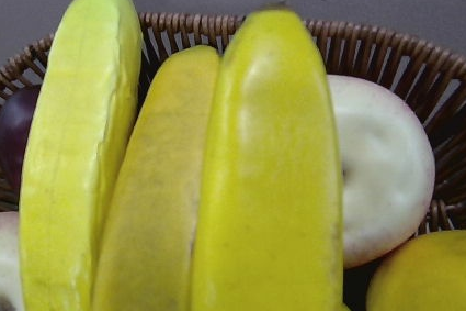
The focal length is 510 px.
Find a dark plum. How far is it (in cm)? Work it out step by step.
Pixel: (13, 123)
Endpoints: (4, 174), (21, 88)
Span in the image = sqrt((21 - 4)**2 + (174 - 88)**2) = 88 px
Actual span ~ 4.3 cm
Depth = focal length * actual span / span in the image = 510 * 4.3 / 88 = 24.9 cm
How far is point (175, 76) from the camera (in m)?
0.206
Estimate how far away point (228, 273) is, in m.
0.129
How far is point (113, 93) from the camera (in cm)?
19.5
